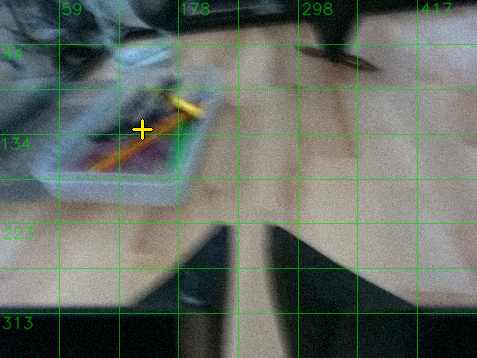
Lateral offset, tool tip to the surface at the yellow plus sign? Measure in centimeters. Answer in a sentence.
The left/right displacement of the surface at the yellow plus sign relative to the tool tip is 8.6 centimeters left.
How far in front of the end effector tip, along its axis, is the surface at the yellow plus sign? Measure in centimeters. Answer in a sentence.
Along the tool axis, the surface at the yellow plus sign sits beyond the tool tip by 21.8 centimeters.
